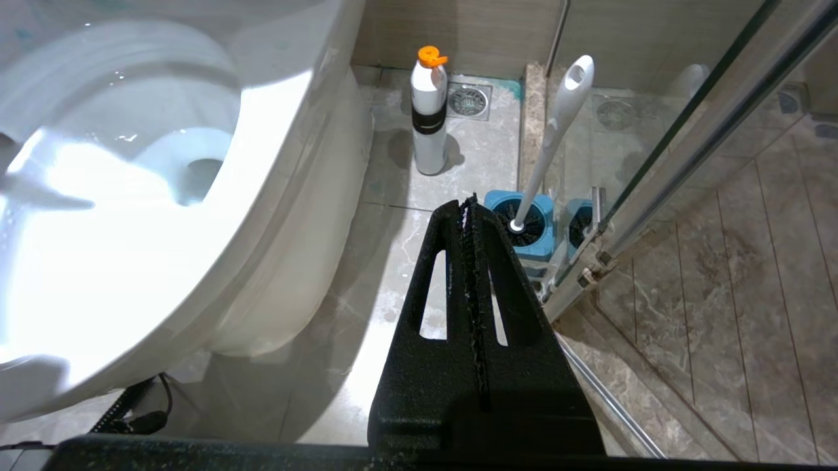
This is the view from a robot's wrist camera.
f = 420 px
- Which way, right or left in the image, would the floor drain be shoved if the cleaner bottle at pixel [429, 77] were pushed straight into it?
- right
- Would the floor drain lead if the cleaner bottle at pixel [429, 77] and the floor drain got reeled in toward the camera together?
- yes
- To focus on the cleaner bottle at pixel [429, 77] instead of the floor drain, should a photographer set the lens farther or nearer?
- farther
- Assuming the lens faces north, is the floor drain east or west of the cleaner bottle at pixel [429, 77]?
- east
